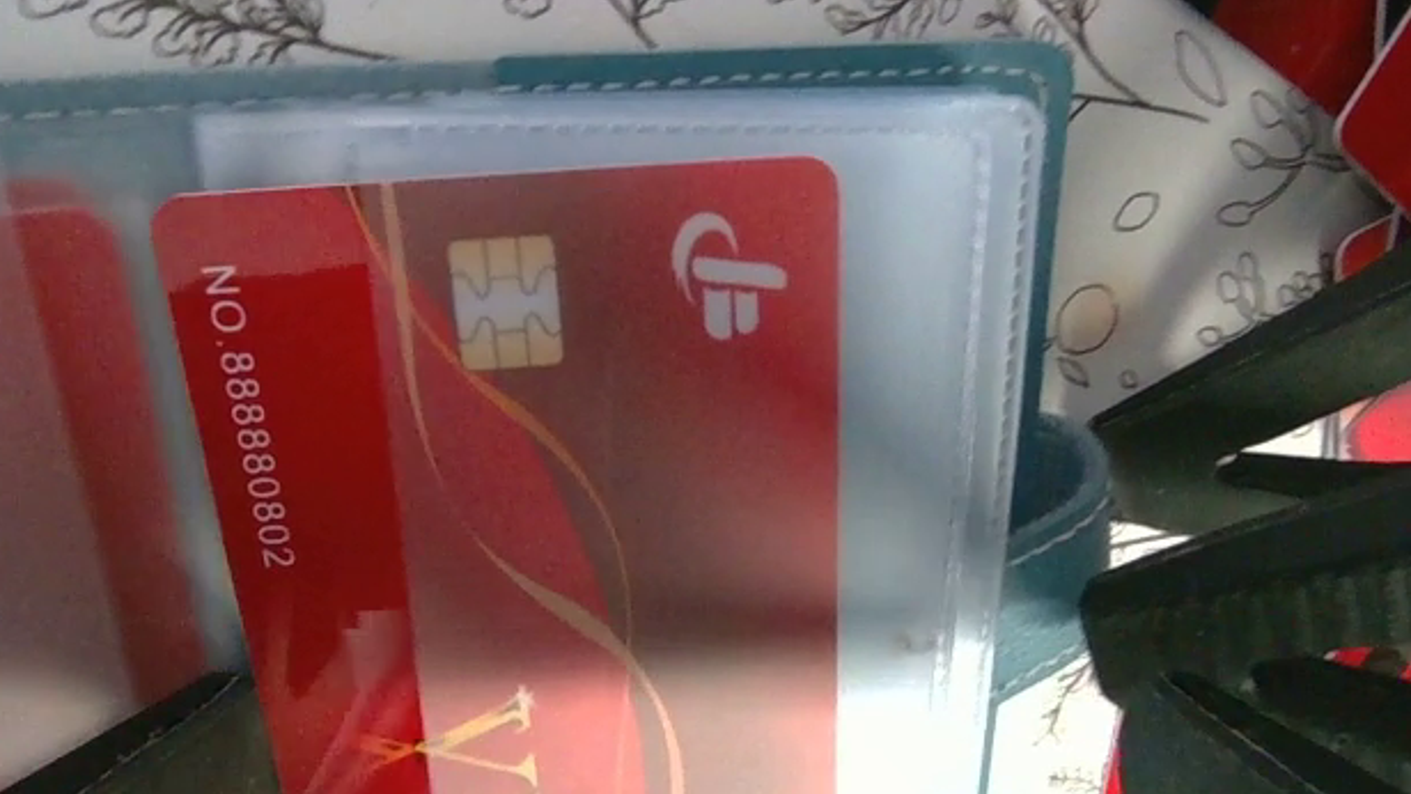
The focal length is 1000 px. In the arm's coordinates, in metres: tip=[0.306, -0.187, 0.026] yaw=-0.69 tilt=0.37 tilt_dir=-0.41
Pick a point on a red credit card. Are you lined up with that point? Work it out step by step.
Red credit card: pixel (508, 359)
Spot straight below the gripper: (695, 712)
Offset right in the image ≈ -0.015 m
Offset up in the image ≈ 0.037 m
Image right, in the arm's axes = (cos(yaw), sin(yaw)) = (cos(-0.69), sin(-0.69)) = (0.771, -0.637)
Image up, in the arm's axes = (-sin(yaw), cos(yaw)) = (0.637, 0.771)
Move = offset right × image right + offset up × image up = -0.015 × (0.771, -0.637) + 0.037 × (0.637, 0.771) = (0.012, 0.038) m
Goal = tip + move = (0.306, -0.187) + (0.012, 0.038) = (0.318, -0.149) m
Length of the move = √(0.012² + 0.038²) = 0.040 m
Lined up (within 0.02 m)? 0.040 ≥ 0.02, so no
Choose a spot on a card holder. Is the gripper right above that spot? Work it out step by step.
Card holder: pixel (785, 209)
Spot straight below the gripper: (695, 712)
Offset right in the image ≈ 0.008 m
Offset up in the image ≈ 0.048 m
Image right, in the arm's axes = (cos(yaw), sin(yaw)) = (cos(-0.69), sin(-0.69)) = (0.771, -0.637)
Image up, in the arm's axes = (-sin(yaw), cos(yaw)) = (0.637, 0.771)
Move = offset right × image right + offset up × image up = 0.008 × (0.771, -0.637) + 0.048 × (0.637, 0.771) = (0.037, 0.032) m
Goal = tip + move = (0.306, -0.187) + (0.037, 0.032) = (0.343, -0.155) m
Length of the move = √(0.037² + 0.032²) = 0.049 m
Lined up (within 0.02 m)? 0.049 ≥ 0.02, so no
